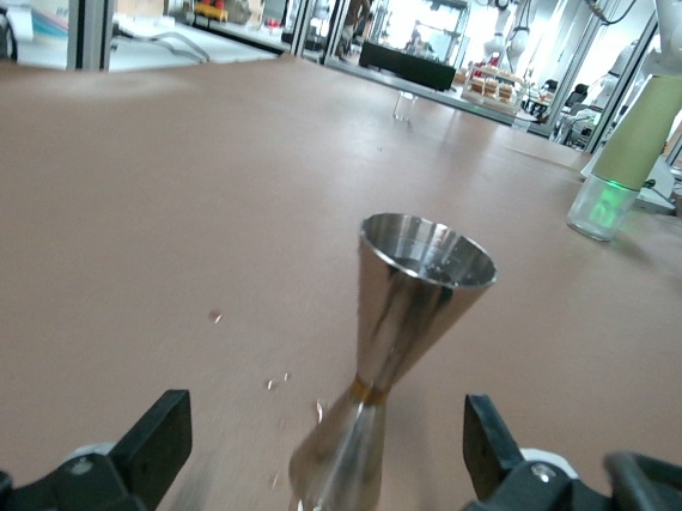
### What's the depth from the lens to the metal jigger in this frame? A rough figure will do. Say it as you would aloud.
Five inches.

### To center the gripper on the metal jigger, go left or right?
Right.

